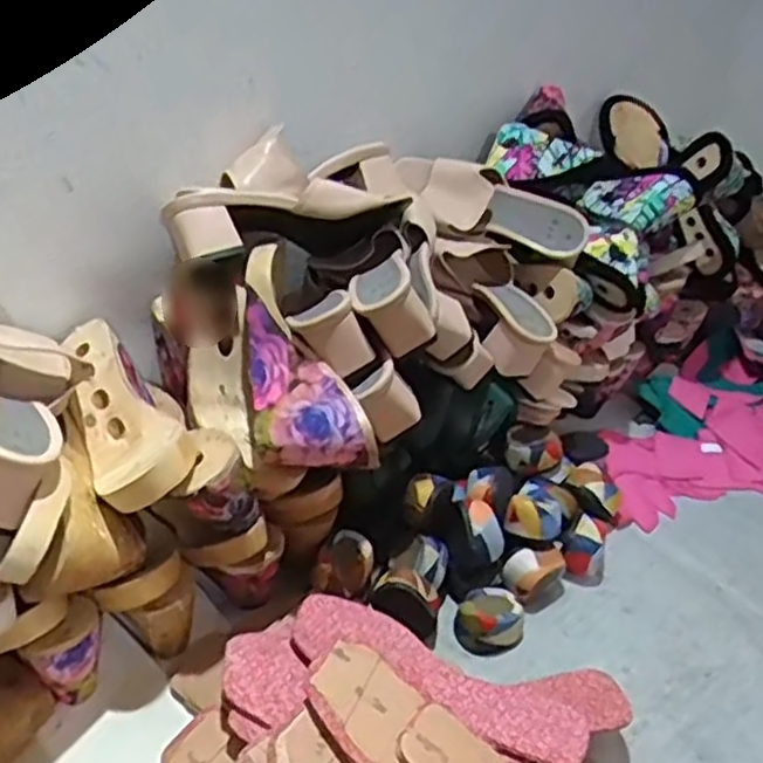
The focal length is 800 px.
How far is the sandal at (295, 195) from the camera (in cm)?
74.7
